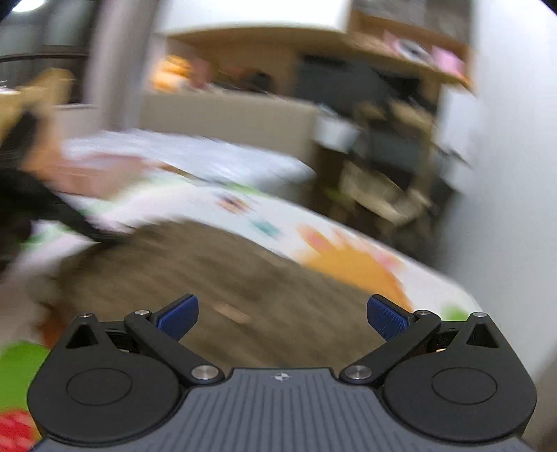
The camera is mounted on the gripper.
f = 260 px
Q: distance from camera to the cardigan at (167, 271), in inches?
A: That's 10.3 inches.
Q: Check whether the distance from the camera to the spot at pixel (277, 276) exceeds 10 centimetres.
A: Yes
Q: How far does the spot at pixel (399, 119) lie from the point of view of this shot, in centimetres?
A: It's roughly 95.7 centimetres from the lens.
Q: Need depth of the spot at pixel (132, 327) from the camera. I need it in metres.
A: 0.074 metres from the camera.
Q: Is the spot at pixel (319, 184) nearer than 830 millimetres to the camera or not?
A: No
